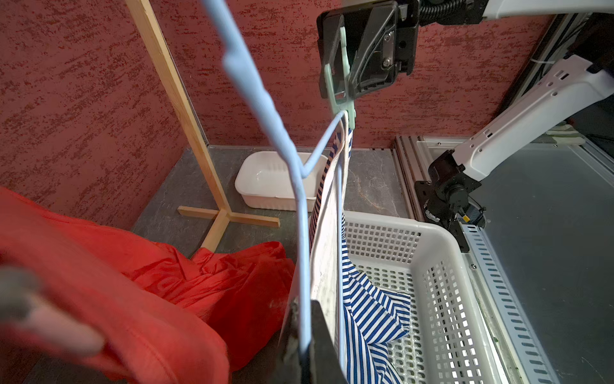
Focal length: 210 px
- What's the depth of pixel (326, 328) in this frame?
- about 8 centimeters
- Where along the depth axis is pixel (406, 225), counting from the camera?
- about 40 centimeters
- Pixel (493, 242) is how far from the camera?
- about 48 centimeters
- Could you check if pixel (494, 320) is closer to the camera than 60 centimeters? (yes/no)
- yes
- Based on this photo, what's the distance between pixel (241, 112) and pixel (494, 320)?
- about 82 centimeters
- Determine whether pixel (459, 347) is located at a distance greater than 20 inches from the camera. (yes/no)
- no
